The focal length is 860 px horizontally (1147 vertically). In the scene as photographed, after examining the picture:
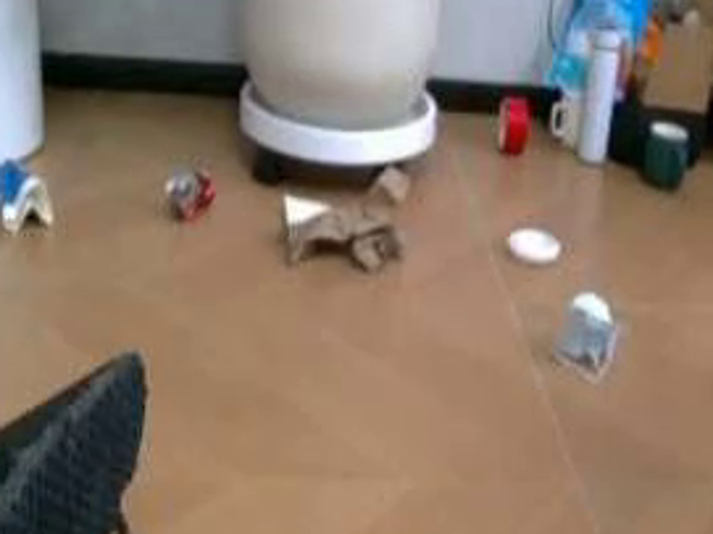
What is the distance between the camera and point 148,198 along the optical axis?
5.246 ft

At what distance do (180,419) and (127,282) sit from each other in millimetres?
330

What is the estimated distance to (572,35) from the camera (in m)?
2.003

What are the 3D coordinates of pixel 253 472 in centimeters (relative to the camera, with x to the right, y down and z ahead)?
(-11.9, 18.0, 98.7)

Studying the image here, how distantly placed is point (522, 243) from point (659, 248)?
0.945 ft

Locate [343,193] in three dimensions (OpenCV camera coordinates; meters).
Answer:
(-0.023, -0.105, 1.663)

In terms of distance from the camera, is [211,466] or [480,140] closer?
[211,466]

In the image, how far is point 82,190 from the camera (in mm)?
1608

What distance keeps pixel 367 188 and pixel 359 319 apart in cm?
44.8

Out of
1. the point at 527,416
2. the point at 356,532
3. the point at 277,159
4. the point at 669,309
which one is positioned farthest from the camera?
the point at 277,159

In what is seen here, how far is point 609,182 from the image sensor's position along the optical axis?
1.824 meters

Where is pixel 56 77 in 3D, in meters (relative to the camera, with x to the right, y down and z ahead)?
(-0.703, -0.330, 2.076)

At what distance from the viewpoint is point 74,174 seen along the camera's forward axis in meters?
1.666

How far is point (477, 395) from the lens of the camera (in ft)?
3.737

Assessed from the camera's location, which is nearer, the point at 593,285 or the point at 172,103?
the point at 593,285

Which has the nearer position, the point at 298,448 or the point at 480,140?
the point at 298,448

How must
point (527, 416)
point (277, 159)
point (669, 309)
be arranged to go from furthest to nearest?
1. point (277, 159)
2. point (669, 309)
3. point (527, 416)

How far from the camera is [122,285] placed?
1.334 meters

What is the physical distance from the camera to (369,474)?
3.271ft

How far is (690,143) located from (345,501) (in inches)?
49.81

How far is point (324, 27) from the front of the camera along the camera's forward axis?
1537 mm

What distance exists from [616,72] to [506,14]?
1.087 ft

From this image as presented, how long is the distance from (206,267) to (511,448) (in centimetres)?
58.3
